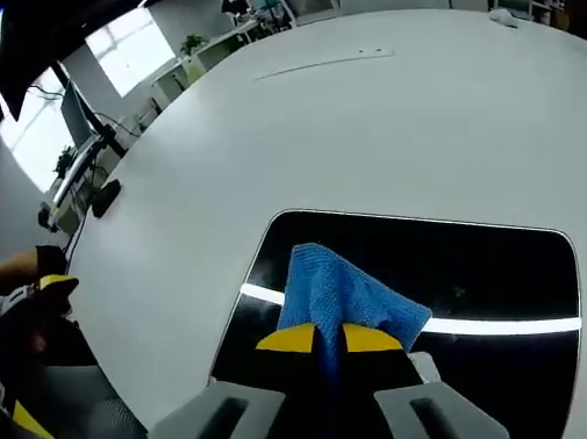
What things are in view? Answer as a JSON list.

["blue cloth", "glossy black panel", "white table", "gripper with yellow-tipped fingers", "monitor", "green plants", "windows"]

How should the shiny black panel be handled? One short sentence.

Handle it gently and avoid pressing hard or dragging anything rough across its glossy surface.

Is the spot at (326,355) nearer than 150 mm to the camera or not?

yes

Estimate the distance between the camera and the blue cleaning cloth at (343,294). Give it in mm.

Somewhere near 111 mm.

From where the camera stands, is the spot at (329,168) or the spot at (309,257) closer?

Should be the spot at (309,257).

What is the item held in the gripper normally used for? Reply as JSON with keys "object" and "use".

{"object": "blue cloth", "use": "wiping and cleaning surfaces"}

Estimate the real-world distance between the blue cleaning cloth at (343,294) and the spot at (329,168). Give it in mm.

Estimated: 134 mm.

